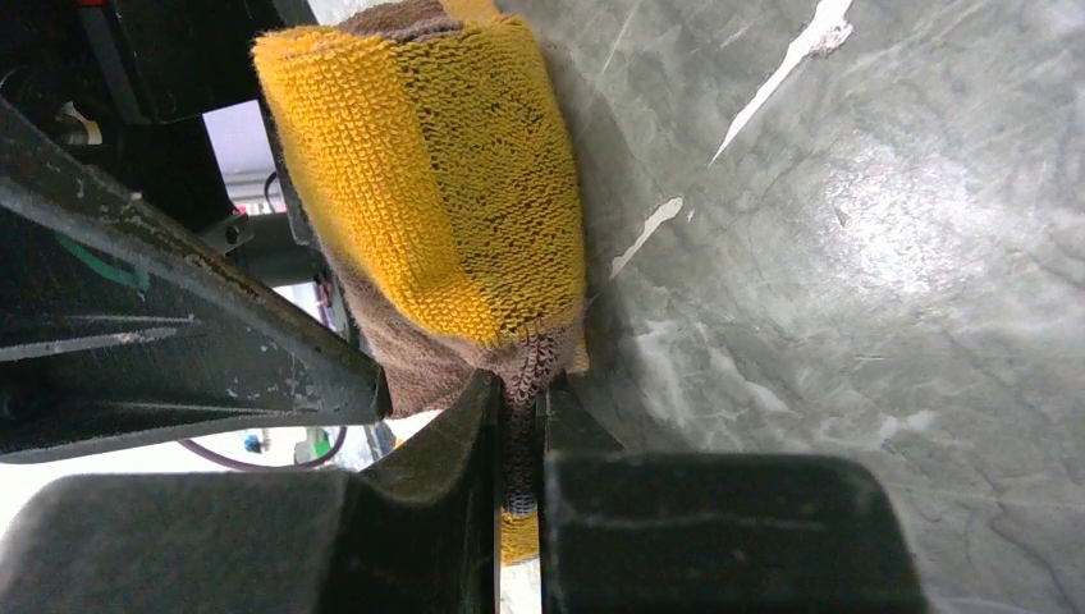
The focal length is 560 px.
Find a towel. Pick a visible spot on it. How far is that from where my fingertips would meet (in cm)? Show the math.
Where the fingertips would meet: pixel (531, 374), depth ≈ 14.9 cm
Towel: pixel (427, 150), depth ≈ 10.9 cm
Forward = object depth - fingertip depth = 10.9 - 14.9 = -4.0 cm
Right of the fingertips ≈ -1.9 cm
Down from the fingertips ≈ -4.9 cm
Distance = sqrt(forward^2 + right^2 + down^2) = sqrt((-4.0)^2 + (-1.9)^2 + (-4.9)^2) = 6.6 cm
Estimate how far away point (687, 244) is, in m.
0.11
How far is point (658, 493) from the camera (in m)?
0.03
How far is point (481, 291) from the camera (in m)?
0.12
